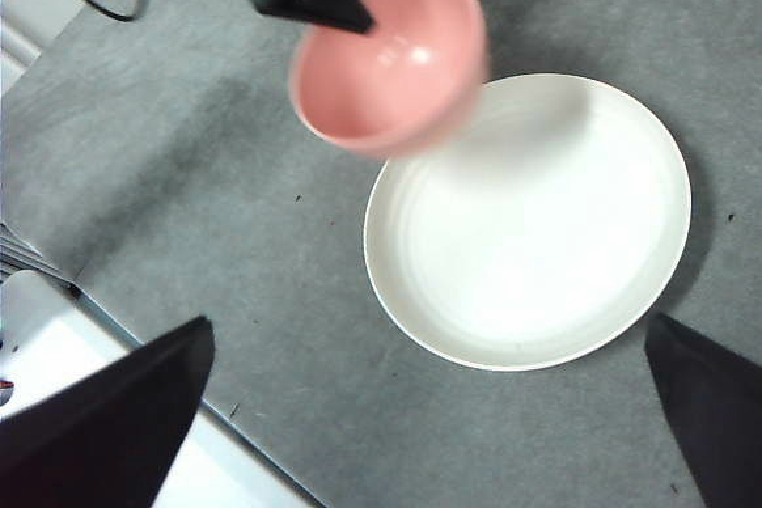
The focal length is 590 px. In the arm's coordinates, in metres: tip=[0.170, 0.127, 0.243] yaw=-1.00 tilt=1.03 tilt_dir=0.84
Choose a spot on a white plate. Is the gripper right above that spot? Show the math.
White plate: pixel (521, 240)
Where the gripper would land: (607, 488)
Offset right in the picture ≈ -0.027 m
Offset up in the picture ≈ 0.139 m
Picture right, in the arm's axes = (cos(yaw), sin(yaw)) = (cos(-1.00), sin(-1.00)) = (0.540, -0.841)
Picture up, in the arm's axes = (-sin(yaw), cos(yaw)) = (0.841, 0.540)
Move = offset right * picture right + offset up * picture up = -0.027 * (0.540, -0.841) + 0.139 * (0.841, 0.540) = (0.102, 0.098) m
Target = tip + move = (0.170, 0.127) + (0.102, 0.098) = (0.272, 0.225) m
Distance to move = sqrt(0.102^2 + 0.098^2) = 0.141 m
Lined up (within 0.02 m)? 0.141 >= 0.02, so no
